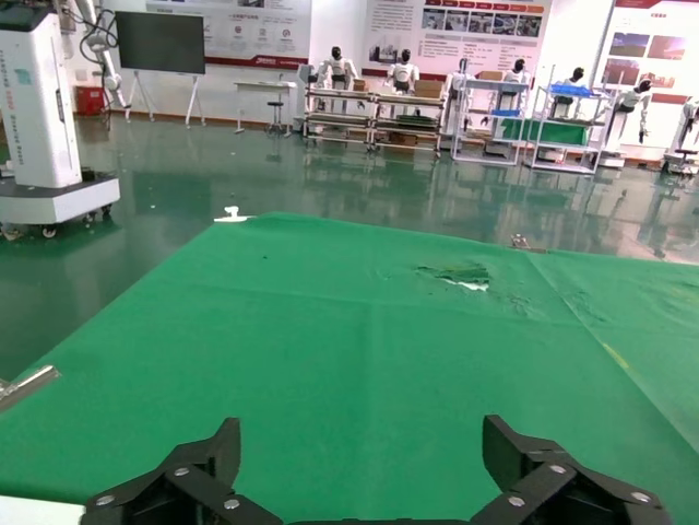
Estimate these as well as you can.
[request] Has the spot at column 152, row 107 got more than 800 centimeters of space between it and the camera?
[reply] No
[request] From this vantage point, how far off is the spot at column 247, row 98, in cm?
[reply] 579 centimeters
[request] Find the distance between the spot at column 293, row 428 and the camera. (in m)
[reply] 0.33 meters
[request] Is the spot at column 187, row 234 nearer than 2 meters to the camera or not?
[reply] No
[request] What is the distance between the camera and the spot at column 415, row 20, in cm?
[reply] 521 centimeters
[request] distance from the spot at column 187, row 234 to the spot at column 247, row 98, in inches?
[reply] 147 inches
